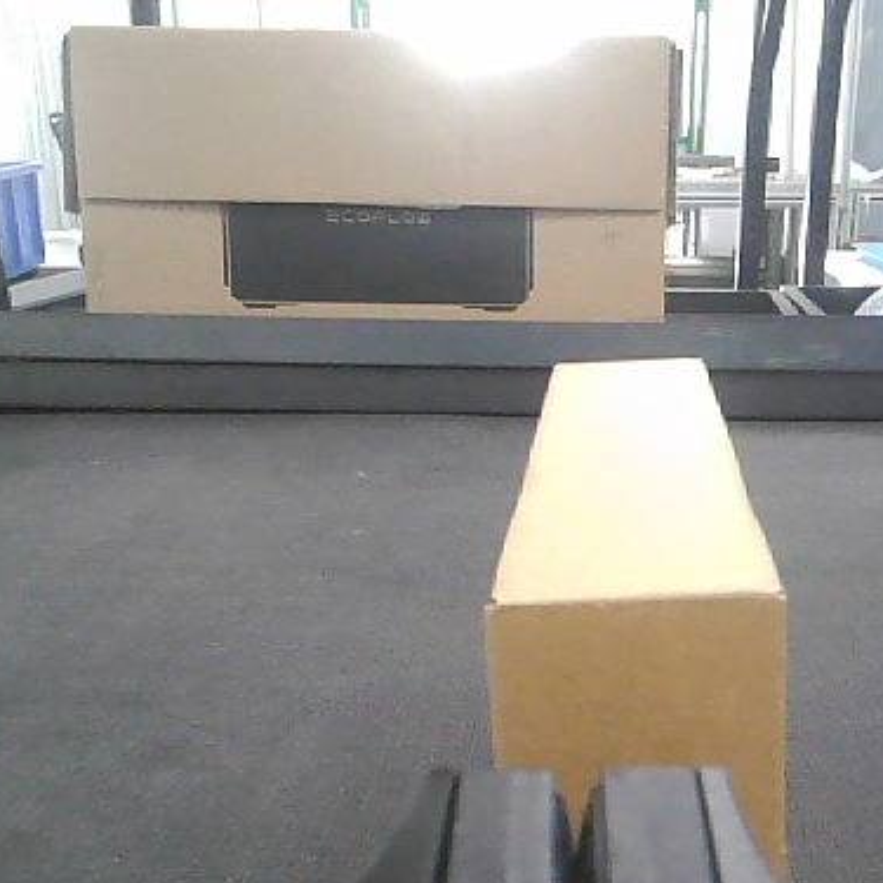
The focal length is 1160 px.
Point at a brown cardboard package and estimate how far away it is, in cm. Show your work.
Pixel: (636, 613)
Edge pixels: (488, 621), (784, 618)
Apparent size = √((784 - 488)² + (621 - 618)²) = 296 px
True size ≈ 5.1 cm
Depth = focal length × true size / apparent size = 1160 × 5.1 / 296 = 20.0 cm
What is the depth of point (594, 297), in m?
0.965
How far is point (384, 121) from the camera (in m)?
0.926
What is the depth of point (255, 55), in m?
0.915
